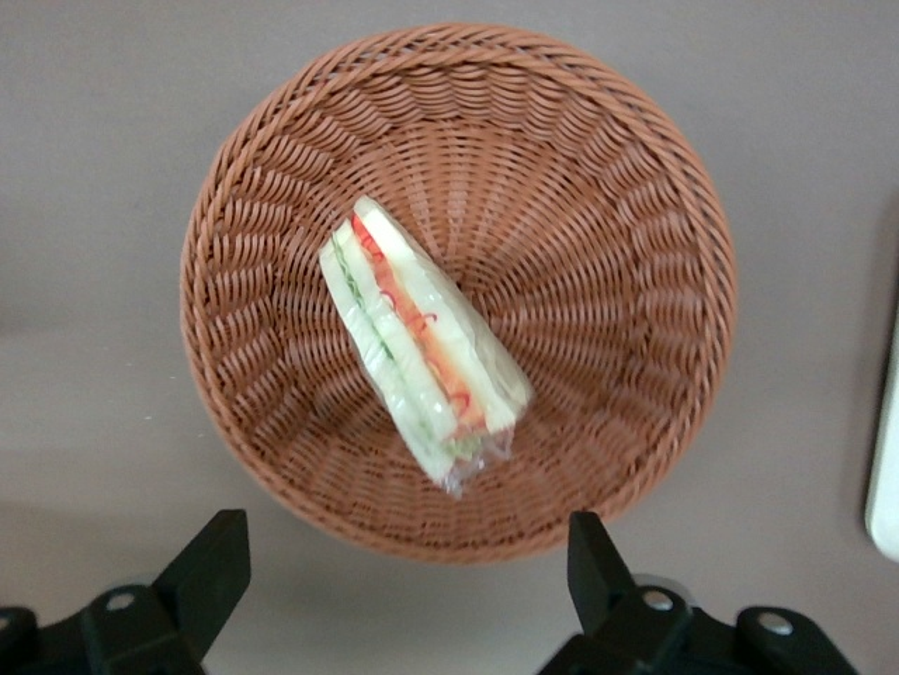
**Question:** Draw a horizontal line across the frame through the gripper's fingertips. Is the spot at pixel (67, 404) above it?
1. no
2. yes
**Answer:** 2

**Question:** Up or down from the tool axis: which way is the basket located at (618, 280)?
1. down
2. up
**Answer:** 2

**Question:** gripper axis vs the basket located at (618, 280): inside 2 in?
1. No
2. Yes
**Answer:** 1

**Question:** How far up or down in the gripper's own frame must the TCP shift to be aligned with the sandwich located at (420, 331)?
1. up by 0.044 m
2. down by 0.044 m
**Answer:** 1

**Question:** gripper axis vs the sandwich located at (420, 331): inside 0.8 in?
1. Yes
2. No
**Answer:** 2

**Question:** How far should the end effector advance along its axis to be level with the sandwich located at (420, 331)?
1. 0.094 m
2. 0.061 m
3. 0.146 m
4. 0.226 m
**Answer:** 1

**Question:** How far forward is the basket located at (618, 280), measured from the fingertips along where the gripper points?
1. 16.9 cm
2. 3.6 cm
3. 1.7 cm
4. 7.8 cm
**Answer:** 1

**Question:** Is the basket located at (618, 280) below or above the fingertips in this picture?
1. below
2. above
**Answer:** 2

